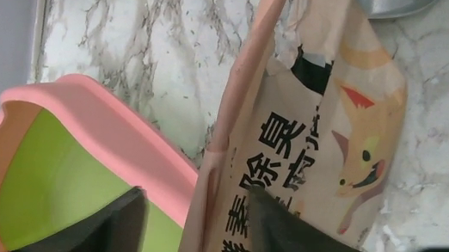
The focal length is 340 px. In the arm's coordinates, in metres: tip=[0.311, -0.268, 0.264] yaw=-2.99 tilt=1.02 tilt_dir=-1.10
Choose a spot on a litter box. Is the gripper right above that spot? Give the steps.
Litter box: pixel (63, 149)
Spot straight below the gripper: (306, 181)
Gap right in the image ≈ -0.348 m
Gap up in the image ≈ 0.047 m
Image right, in the arm's axes = (cos(yaw), sin(yaw)) = (cos(-2.99), sin(-2.99)) = (-0.989, -0.151)
Image up, in the arm's axes = (-sin(yaw), cos(yaw)) = (0.151, -0.989)
Move = gap right × image right + gap up × image up = -0.348 × (-0.989, -0.151) + 0.047 × (0.151, -0.989) = (0.351, 0.006) m
New position = tip + move = (0.311, -0.268) + (0.351, 0.006) = (0.662, -0.262) m
Length of the move = √(0.351² + 0.006²) = 0.351 m
Lined up (within 0.02 m)? 0.351 ≥ 0.02, so no
